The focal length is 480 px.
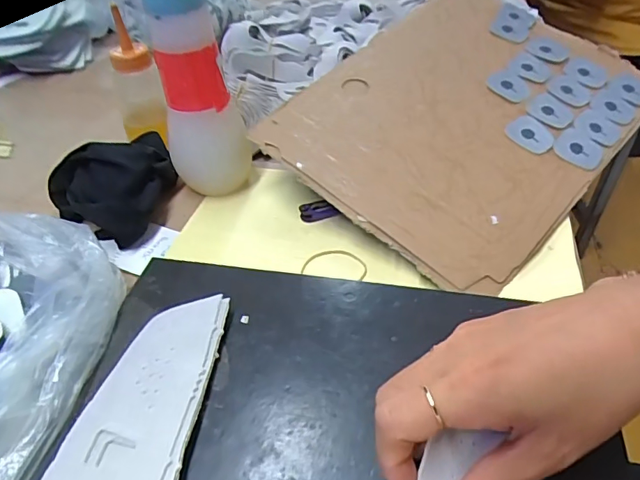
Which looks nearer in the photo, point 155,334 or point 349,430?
point 349,430

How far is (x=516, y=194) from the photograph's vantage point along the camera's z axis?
381mm

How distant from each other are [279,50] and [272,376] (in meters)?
0.42

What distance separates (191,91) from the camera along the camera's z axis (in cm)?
37.6

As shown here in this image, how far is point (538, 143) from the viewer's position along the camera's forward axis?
41.3cm

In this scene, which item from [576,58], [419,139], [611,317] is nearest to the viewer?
[611,317]

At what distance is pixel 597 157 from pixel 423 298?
0.23m

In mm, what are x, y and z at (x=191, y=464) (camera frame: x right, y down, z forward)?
(-67, 116, 248)

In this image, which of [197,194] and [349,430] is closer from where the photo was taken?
[349,430]

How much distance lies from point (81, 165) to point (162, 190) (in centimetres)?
6.7

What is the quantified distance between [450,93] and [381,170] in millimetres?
119

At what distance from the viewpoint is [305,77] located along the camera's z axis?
1.819 ft

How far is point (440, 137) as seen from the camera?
411mm

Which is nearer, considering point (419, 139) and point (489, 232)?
point (489, 232)

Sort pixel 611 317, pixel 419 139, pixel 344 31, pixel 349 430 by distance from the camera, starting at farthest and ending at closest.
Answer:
pixel 344 31, pixel 419 139, pixel 349 430, pixel 611 317

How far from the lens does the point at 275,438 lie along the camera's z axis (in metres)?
0.25

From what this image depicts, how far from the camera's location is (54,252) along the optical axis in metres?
0.33

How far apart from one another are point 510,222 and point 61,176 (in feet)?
1.23

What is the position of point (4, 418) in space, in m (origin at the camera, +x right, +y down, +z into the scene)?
(-0.163, 0.092, 0.247)

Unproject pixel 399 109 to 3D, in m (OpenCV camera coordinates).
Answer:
(0.071, -0.117, 0.427)

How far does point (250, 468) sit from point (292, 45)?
1.574ft

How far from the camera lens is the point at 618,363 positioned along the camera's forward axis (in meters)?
0.19

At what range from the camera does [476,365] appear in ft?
0.66
